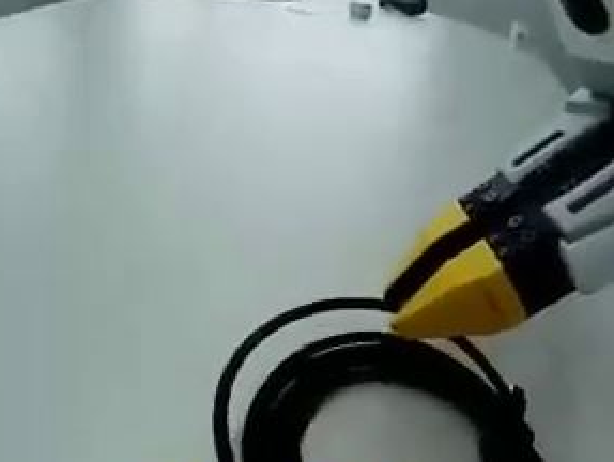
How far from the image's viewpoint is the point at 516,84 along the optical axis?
2.298 feet

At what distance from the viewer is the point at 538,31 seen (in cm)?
163.6

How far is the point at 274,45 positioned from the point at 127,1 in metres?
0.523

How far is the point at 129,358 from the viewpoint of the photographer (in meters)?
0.160

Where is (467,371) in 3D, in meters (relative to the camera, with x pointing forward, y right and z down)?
(0.163, 0.064, 0.053)

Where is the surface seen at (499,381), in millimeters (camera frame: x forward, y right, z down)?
(158, 77, 56)

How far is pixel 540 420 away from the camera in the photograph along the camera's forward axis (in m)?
0.167

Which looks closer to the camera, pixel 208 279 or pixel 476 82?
pixel 208 279

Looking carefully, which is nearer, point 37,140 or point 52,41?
point 37,140

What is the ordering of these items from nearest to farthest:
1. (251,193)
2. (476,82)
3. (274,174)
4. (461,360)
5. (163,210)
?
(461,360)
(163,210)
(251,193)
(274,174)
(476,82)

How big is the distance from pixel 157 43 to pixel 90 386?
20.16 inches

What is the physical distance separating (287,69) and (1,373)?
1.436ft

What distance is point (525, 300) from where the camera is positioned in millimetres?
138

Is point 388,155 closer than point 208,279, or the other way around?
point 208,279

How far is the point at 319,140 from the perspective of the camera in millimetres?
345

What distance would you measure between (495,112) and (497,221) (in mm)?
417

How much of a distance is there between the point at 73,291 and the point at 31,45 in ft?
1.784

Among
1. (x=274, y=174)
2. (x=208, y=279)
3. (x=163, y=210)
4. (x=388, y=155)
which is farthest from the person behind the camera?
(x=388, y=155)

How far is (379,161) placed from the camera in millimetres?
332

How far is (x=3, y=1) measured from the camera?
1.010 m

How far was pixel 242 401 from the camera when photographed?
0.155 metres

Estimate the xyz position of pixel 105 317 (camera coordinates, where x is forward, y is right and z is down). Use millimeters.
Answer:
(174, -85, 36)
